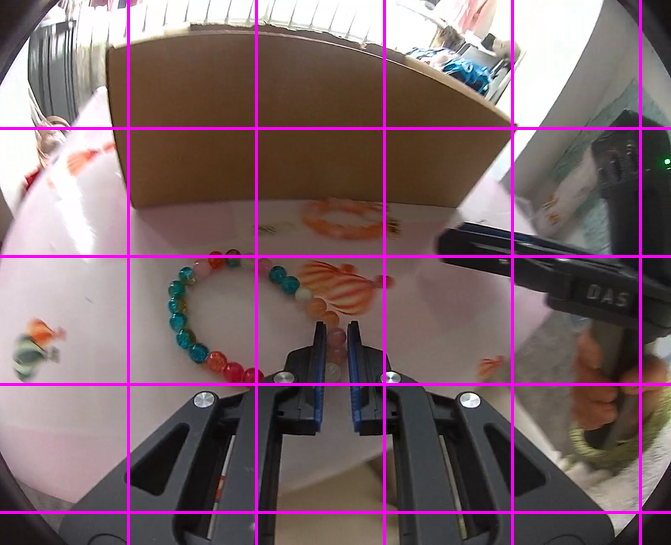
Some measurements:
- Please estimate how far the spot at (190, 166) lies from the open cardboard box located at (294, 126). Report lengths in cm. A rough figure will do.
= 7
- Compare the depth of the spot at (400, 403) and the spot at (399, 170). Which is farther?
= spot at (399, 170)
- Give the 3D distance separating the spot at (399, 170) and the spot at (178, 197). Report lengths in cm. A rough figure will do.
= 16
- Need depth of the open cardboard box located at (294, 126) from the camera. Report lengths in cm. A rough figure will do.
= 14
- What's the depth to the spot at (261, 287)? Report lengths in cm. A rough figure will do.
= 13
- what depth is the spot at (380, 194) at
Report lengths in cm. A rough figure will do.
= 20
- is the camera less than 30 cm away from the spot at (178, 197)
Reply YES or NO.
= YES
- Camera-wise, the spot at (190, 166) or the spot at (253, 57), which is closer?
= spot at (253, 57)
